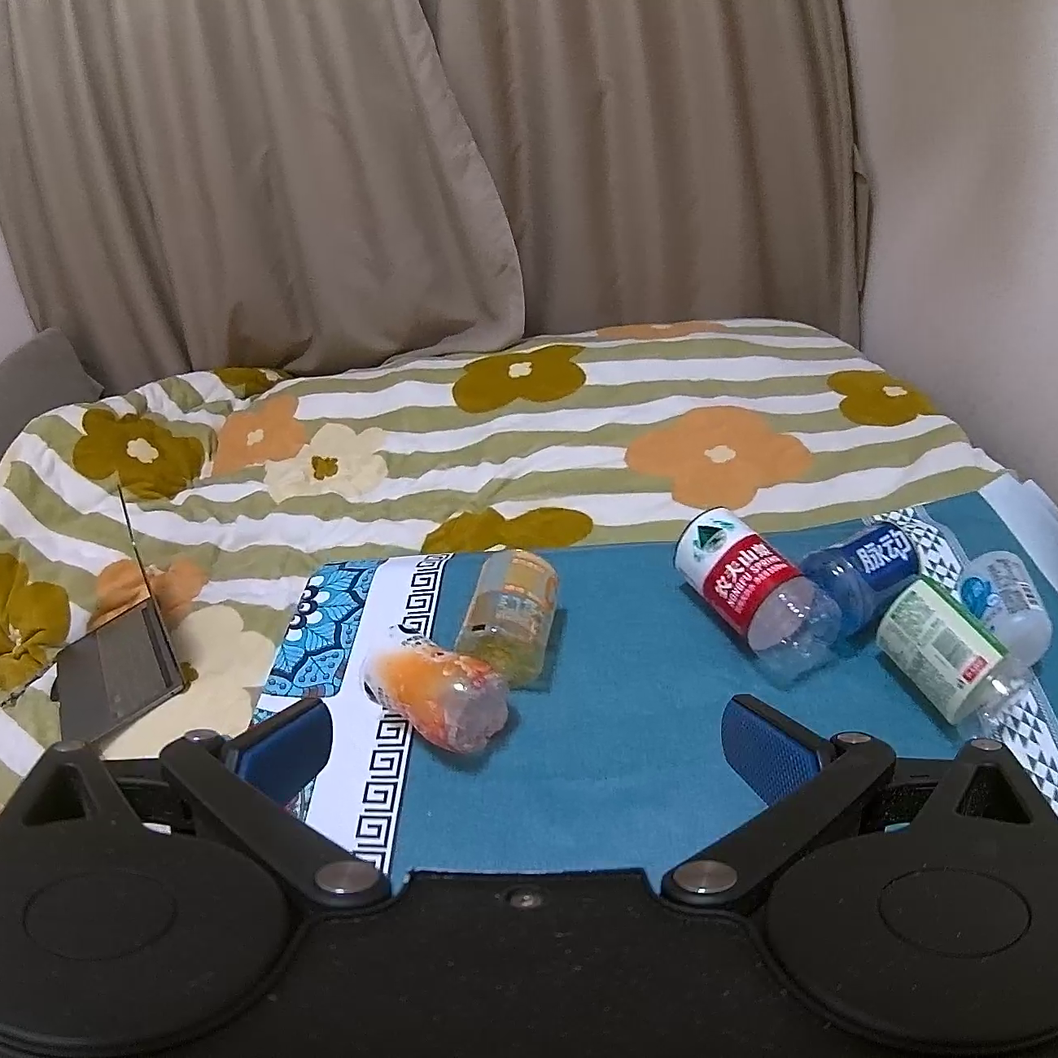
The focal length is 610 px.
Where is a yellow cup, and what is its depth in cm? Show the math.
Pixel: (511, 611)
Edges: (470, 602), (550, 629)
Size in the image = √((550 - 470)² + (629 - 602)²) = 84 px
True size ≈ 5.5 cm
Distance from the camera = focal length × true size / size in the image = 610 × 5.5 / 84 = 39.9 cm
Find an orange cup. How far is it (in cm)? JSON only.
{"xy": [442, 701], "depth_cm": 34.7}
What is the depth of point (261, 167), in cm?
112.1
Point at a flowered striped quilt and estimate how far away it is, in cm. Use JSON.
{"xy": [539, 440], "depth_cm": 100.3}
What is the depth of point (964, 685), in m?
0.292
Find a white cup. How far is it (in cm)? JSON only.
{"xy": [1007, 603], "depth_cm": 32.0}
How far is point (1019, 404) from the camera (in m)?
0.811
